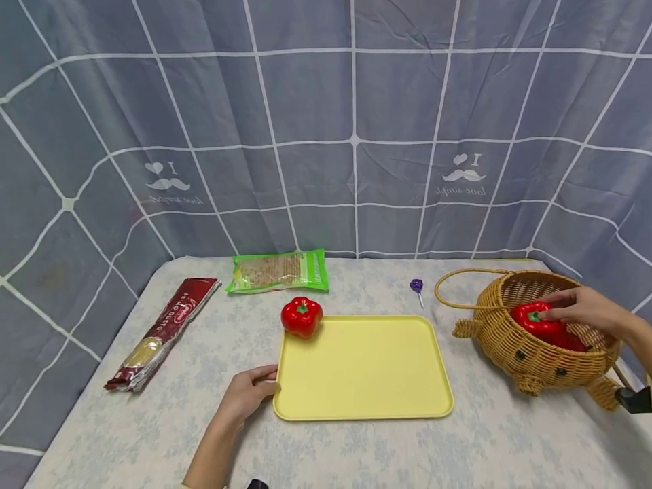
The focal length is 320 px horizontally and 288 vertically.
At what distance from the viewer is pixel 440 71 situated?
52.3 centimetres

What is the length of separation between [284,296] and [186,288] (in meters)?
0.210

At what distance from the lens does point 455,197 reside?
0.708m

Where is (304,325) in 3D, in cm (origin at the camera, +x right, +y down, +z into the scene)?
(-3.8, 16.6, 59.6)

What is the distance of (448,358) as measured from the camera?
1.992 ft

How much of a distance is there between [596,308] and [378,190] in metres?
0.451

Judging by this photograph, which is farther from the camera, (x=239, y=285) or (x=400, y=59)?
(x=239, y=285)

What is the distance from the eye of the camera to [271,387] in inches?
21.03

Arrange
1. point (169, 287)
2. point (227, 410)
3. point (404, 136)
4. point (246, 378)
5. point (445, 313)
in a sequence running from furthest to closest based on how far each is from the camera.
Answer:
point (169, 287)
point (445, 313)
point (404, 136)
point (246, 378)
point (227, 410)

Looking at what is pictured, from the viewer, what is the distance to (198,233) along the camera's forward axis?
80.3cm

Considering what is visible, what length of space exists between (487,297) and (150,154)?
0.721 meters

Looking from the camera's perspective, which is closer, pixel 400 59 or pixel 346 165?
pixel 400 59

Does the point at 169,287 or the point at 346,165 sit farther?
the point at 169,287

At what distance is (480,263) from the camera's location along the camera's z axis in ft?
2.672

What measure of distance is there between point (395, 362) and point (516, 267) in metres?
0.466

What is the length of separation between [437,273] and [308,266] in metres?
0.324

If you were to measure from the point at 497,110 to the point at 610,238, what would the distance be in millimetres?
392

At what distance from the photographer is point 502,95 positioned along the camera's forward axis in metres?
0.543

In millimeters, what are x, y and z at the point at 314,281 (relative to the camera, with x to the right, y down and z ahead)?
(-26, 94, 744)

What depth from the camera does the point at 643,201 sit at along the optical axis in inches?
22.28

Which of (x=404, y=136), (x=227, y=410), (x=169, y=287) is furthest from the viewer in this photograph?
(x=169, y=287)

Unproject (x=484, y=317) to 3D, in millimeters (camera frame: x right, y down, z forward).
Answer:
(289, 149, 564)

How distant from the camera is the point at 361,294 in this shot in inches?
29.35
